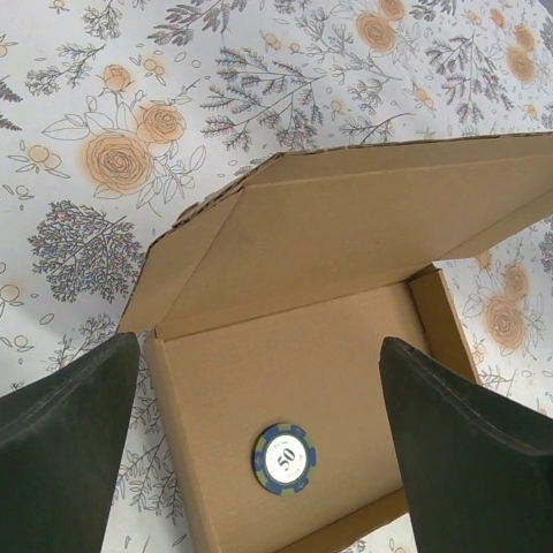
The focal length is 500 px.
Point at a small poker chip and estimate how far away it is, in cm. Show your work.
Position in the image: (285, 454)
Edges: (284, 423), (284, 494)
Span in pixels = 494 − 423 = 71 px
Actual span ≈ 4.0 cm
Depth = focal length × actual span / span in pixels = 500 × 4.0 / 71 = 28.2 cm
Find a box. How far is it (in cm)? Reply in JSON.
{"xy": [288, 273], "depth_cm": 23.5}
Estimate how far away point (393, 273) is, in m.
0.316
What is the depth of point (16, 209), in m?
0.265
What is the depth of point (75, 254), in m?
0.272
